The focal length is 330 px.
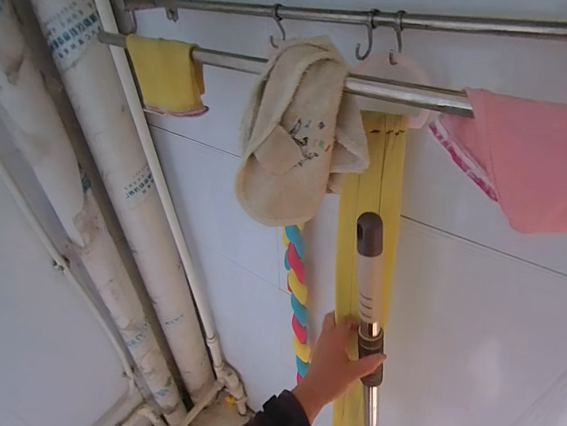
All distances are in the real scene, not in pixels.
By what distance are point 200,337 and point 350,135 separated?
992mm

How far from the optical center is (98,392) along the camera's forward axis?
3.324ft

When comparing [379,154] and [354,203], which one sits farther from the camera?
[354,203]

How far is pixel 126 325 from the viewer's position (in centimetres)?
87.7

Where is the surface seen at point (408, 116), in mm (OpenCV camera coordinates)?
(126, -98, 332)

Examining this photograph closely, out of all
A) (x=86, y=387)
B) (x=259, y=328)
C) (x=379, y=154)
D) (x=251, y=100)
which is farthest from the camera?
(x=259, y=328)

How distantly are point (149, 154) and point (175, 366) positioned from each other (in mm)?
822

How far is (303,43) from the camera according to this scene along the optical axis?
0.269 m

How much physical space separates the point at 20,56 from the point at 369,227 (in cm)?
57.8

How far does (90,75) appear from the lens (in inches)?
22.33

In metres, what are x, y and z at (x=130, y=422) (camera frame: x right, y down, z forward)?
(-0.524, 0.717, 1.121)

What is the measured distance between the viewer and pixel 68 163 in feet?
2.011

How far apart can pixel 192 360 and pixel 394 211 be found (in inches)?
39.58

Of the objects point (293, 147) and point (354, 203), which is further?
point (354, 203)

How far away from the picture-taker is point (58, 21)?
1.693 feet

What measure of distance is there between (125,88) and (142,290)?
20.83 inches

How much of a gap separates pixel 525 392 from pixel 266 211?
132.5 centimetres

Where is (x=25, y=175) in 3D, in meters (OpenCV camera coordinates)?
(-0.492, -0.071, 0.624)

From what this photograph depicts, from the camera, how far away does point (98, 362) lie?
0.997 metres

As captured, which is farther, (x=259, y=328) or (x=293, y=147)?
(x=259, y=328)

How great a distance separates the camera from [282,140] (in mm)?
286

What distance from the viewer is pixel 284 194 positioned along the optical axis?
1.013 feet

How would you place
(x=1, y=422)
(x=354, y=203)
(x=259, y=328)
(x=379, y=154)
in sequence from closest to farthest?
1. (x=379, y=154)
2. (x=354, y=203)
3. (x=1, y=422)
4. (x=259, y=328)
